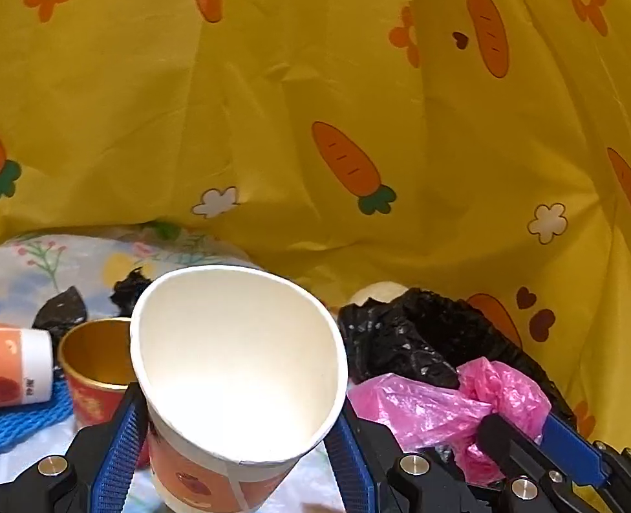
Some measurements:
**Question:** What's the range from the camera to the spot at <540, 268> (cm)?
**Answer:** 55.1 cm

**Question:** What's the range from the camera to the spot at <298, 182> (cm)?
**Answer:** 62.1 cm

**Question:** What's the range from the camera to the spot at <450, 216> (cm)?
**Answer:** 60.8 cm

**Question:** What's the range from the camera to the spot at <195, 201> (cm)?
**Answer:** 49.2 cm

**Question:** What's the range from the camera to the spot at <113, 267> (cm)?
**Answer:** 42.4 cm

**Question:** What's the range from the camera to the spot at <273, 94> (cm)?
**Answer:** 55.8 cm

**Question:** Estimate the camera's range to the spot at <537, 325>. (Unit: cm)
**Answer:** 56.1 cm

